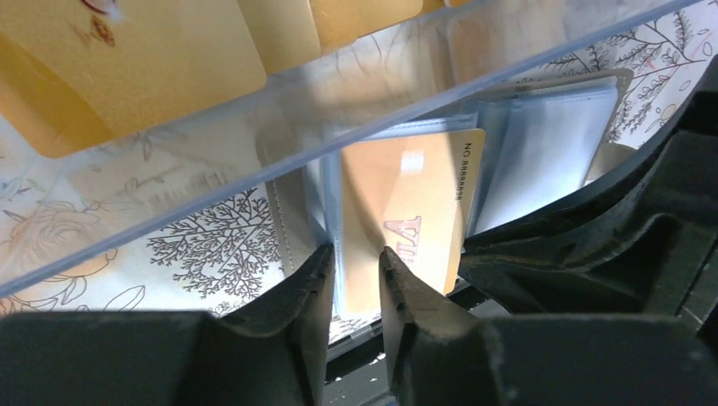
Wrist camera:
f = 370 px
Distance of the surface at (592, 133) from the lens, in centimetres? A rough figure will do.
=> 16cm
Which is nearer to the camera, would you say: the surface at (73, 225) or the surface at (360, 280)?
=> the surface at (73, 225)
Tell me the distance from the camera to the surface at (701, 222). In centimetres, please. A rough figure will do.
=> 6cm
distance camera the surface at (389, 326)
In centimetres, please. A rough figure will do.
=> 11cm
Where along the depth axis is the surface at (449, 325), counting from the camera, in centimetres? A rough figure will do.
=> 7cm
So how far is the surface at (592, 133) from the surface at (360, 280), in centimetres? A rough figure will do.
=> 12cm
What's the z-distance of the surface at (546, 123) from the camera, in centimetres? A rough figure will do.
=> 15cm
